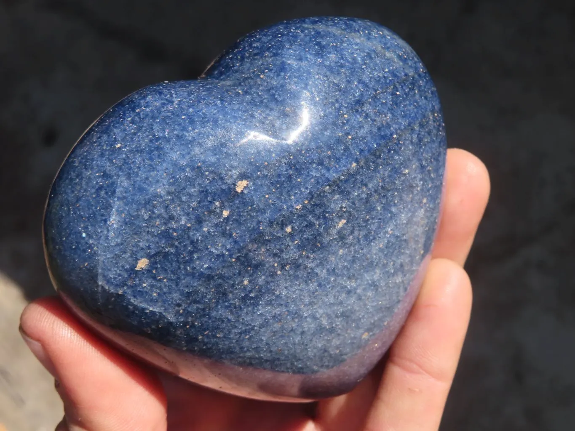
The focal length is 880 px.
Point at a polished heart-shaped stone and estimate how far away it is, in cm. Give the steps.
Position in the image: (259, 210)
Edge pixels: (86, 322), (434, 95)
Size in pixels = √((434 − 86)² + (322 − 95)²) = 415 px
Actual size ≈ 9.8 cm
Depth = focal length × actual size / size in pixels = 880 × 9.8 / 415 = 20.8 cm
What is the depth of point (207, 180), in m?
0.20
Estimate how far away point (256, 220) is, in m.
0.20
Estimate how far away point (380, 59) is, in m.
0.22
